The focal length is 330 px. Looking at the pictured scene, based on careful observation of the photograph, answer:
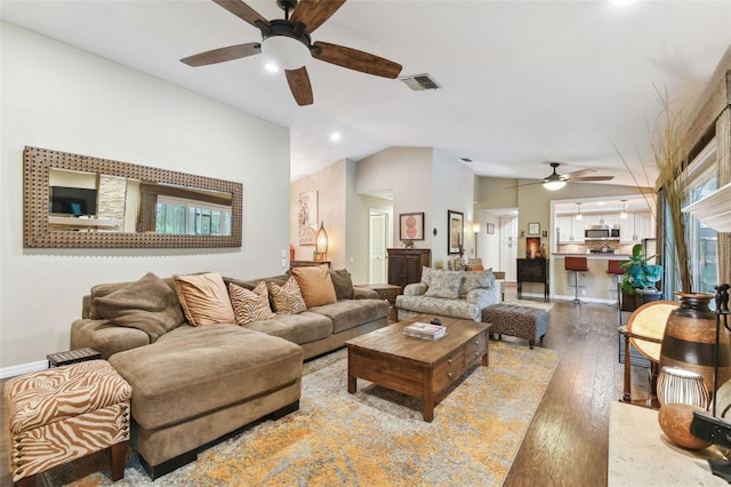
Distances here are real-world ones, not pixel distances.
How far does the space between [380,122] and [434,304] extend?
287 centimetres

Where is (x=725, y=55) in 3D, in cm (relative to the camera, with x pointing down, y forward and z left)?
(-122, 214, -234)

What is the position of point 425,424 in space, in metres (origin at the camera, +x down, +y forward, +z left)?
(1.28, 2.32, -0.42)

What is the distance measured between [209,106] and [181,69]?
72 cm

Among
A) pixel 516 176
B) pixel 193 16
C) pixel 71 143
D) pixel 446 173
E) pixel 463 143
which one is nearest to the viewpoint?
pixel 193 16

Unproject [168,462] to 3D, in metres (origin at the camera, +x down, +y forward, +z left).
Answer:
(1.21, 1.81, 1.09)

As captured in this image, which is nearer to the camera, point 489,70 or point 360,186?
point 489,70

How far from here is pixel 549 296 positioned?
7.97 m

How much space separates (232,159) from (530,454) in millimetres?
4690

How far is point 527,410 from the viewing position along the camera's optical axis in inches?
99.7

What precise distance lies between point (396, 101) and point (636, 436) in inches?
156

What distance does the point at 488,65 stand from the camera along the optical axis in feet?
9.37

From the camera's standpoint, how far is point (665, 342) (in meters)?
1.26

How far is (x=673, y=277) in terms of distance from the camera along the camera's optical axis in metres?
4.13

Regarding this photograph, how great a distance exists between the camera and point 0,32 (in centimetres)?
289

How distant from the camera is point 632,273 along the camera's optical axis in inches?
140

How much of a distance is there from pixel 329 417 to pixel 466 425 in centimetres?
98

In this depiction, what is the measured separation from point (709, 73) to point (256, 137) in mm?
4911

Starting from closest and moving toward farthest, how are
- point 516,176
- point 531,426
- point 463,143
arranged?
point 531,426
point 463,143
point 516,176

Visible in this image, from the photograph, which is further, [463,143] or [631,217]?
[631,217]

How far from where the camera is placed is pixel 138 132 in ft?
12.4

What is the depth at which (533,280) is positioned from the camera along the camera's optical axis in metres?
8.14
